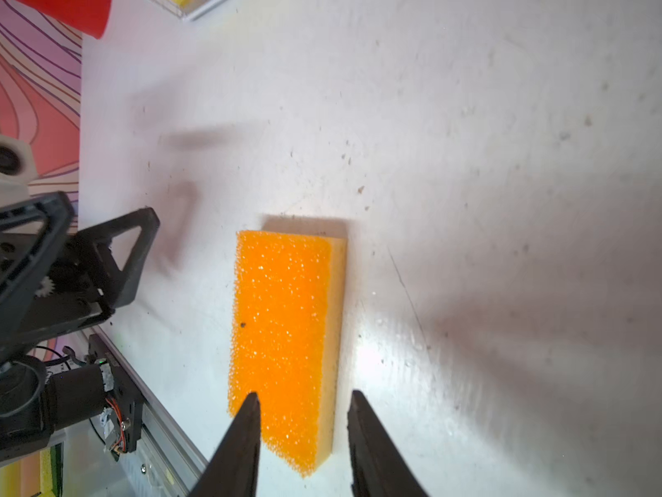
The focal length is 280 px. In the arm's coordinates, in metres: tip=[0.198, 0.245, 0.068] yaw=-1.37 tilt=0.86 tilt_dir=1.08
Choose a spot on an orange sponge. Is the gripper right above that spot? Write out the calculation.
Orange sponge: at (289, 268)
Spot straight below the gripper: (373, 359)
Error right in the picture ~ -0.037 m
Error up in the picture ~ 0.042 m
Picture right, in the arm's axes = (cos(yaw), sin(yaw)) = (cos(-1.37), sin(-1.37)) = (0.199, -0.980)
Picture up, in the arm's axes = (-sin(yaw), cos(yaw)) = (0.980, 0.199)
Move = error right * picture right + error up * picture up = -0.037 * (0.199, -0.980) + 0.042 * (0.980, 0.199) = (0.034, 0.045) m
Goal = tip + move = (0.198, 0.245) + (0.034, 0.045) = (0.232, 0.290) m
Length of the move = sqrt(0.034**2 + 0.045**2) = 0.056 m
Lined up (within 0.02 m)? 0.056 >= 0.02, so no
